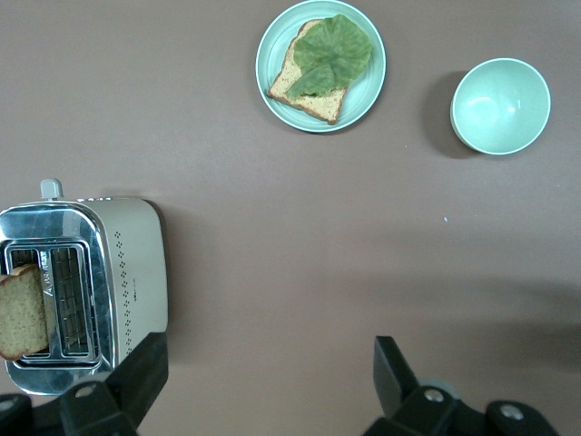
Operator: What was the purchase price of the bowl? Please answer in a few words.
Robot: The photo cannot show that.
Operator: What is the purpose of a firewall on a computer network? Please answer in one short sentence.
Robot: A firewall monitors network traffic and blocks connections that are not permitted.
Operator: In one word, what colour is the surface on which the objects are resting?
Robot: Grey
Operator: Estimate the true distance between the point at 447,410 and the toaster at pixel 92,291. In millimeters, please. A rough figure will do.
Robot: about 450 mm
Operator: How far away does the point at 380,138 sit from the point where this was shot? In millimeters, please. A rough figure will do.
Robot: about 563 mm
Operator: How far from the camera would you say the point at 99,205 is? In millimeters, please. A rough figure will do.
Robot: about 464 mm
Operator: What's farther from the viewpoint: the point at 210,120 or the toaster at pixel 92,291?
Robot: the point at 210,120
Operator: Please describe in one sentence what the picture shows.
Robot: The picture shows a toaster with a slice of bread in it, a plate holding bread topped with a green leaf, and an empty light green bowl, with dark gripper fingers visible at the lower edge.
